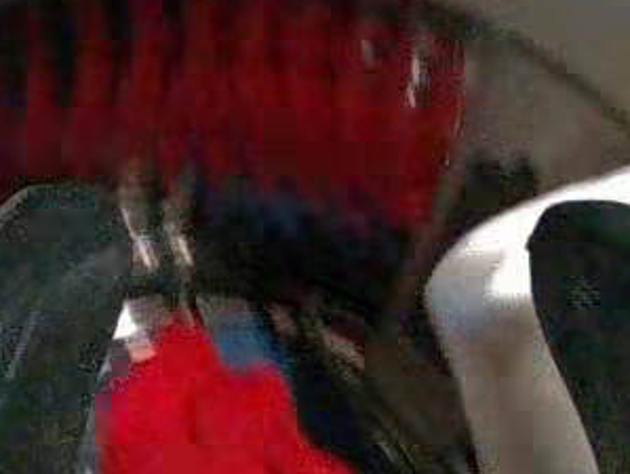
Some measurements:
- Let me know the depth of the spot at [618, 384]. I need it in inches. A rough figure will do. Just the number.
= 3
- how far between the spot at [481, 85] and the spot at [87, 230]
I need it in inches. A rough figure will do. Just the number.
= 19
- Need to know how much deeper the spot at [249, 133] is than the spot at [481, 85]. I need it in inches. A rough figure will do. Just the number.
= 3
- Who is nearer to the camera, the spot at [201, 159] or the spot at [76, 251]?
= spot at [76, 251]
